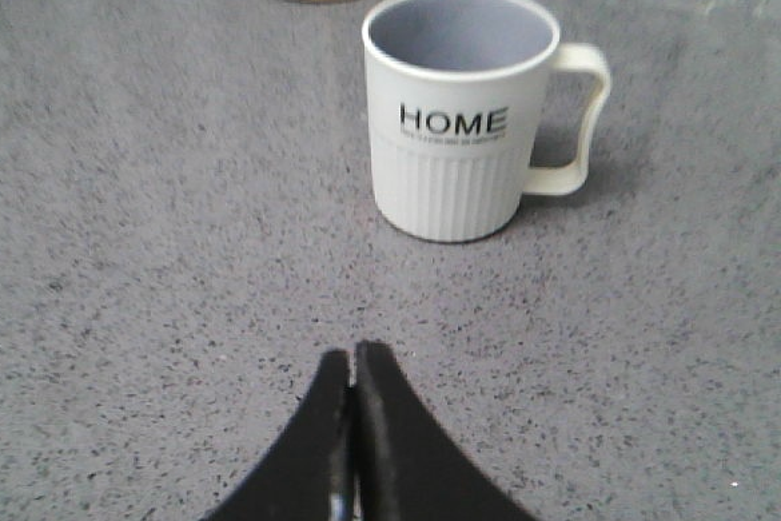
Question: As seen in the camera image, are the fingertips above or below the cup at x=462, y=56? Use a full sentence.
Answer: In the camera image, the fingertips are below the cup at x=462, y=56.

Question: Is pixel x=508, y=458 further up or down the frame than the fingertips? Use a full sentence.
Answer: In the frame, pixel x=508, y=458 appears further down.

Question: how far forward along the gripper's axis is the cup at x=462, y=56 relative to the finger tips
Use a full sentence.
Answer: Counting only the direction the gripper points, the cup at x=462, y=56 is ahead of the jaw tips by 0.224 m.

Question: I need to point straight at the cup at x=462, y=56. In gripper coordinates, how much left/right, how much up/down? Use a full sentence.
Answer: It's 0.053 m to the right and 0.034 m up in the gripper's frame.

